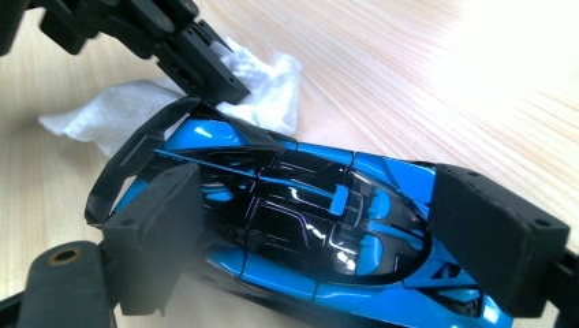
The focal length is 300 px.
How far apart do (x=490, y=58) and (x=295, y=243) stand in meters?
0.196

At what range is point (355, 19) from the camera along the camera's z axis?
9.70 inches

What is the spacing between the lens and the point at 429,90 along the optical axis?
0.600 feet

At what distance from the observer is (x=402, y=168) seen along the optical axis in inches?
4.53

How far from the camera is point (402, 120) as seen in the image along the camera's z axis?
0.168m

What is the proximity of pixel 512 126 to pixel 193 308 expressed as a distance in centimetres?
18.1

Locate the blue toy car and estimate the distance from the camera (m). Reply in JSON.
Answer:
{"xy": [307, 231], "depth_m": 0.100}

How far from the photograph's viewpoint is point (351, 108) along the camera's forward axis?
177 mm

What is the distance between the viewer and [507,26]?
225 millimetres

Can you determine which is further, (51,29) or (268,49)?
(268,49)

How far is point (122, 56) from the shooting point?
0.234 metres

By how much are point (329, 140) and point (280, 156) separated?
2.05 inches

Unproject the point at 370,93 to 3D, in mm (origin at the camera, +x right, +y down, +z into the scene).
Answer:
(51, -44, 185)

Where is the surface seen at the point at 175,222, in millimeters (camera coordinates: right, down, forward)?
(-26, 14, 69)

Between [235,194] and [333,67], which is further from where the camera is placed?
[333,67]

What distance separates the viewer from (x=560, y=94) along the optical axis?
0.567 ft

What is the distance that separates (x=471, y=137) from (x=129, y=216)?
16.3cm

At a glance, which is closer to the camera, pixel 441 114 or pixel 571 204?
pixel 571 204
